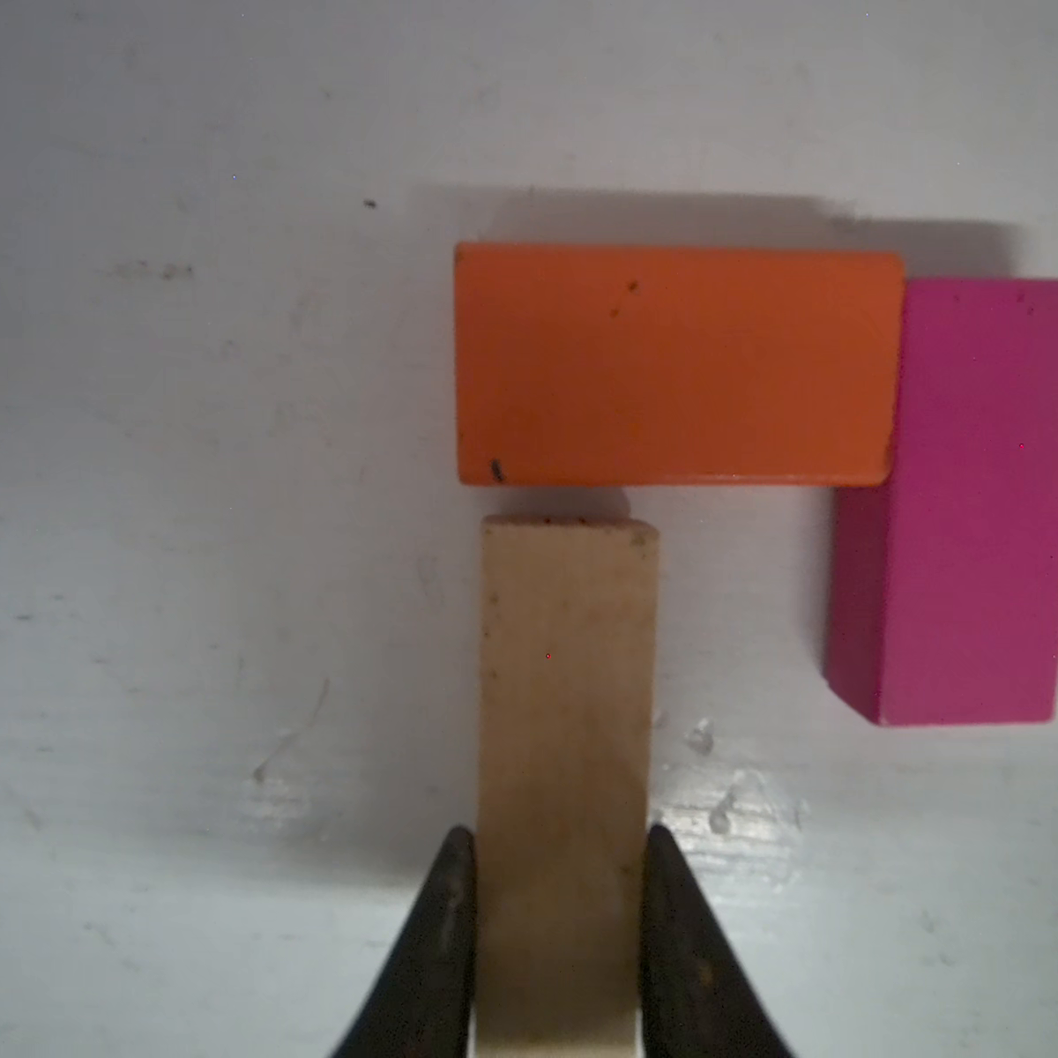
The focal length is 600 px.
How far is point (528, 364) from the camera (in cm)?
7.8
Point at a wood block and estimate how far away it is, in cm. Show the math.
Pixel: (567, 575)
Edges: (479, 786), (646, 789)
Size in pixels = sqrt((646 - 479)**2 + (789 - 786)**2) = 167 px
Actual size ~ 2.4 cm
Depth = focal length * actual size / size in pixels = 600 * 2.4 / 167 = 8.6 cm
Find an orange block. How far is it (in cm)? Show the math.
Pixel: (649, 365)
Edges: (455, 363), (897, 372)
Size in pixels = sqrt((897 - 455)**2 + (372 - 363)**2) = 442 px
Actual size ~ 5.9 cm
Depth = focal length * actual size / size in pixels = 600 * 5.9 / 442 = 8.0 cm
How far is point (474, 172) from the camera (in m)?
0.087
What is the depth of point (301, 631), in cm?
9.6
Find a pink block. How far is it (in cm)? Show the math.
Pixel: (955, 541)
Edges: (932, 724), (981, 280)
Size in pixels = sqrt((981 - 932)**2 + (724 - 280)**2) = 447 px
Actual size ~ 5.9 cm
Depth = focal length * actual size / size in pixels = 600 * 5.9 / 447 = 7.9 cm
